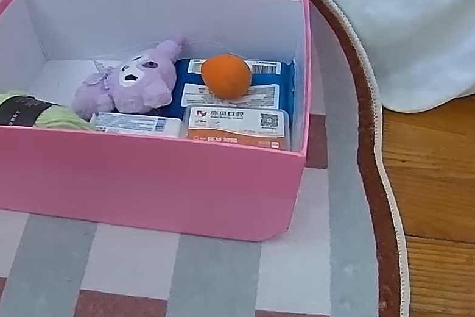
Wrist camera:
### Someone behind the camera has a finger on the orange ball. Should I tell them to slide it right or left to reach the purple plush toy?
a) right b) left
b)

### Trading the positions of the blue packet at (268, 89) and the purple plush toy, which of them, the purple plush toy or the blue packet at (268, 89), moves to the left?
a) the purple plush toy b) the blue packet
b)

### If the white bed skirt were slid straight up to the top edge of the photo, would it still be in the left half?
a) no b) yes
a)

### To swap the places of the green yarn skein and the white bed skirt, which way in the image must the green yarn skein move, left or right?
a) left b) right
b)

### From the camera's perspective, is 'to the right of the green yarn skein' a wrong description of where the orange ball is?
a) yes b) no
b)

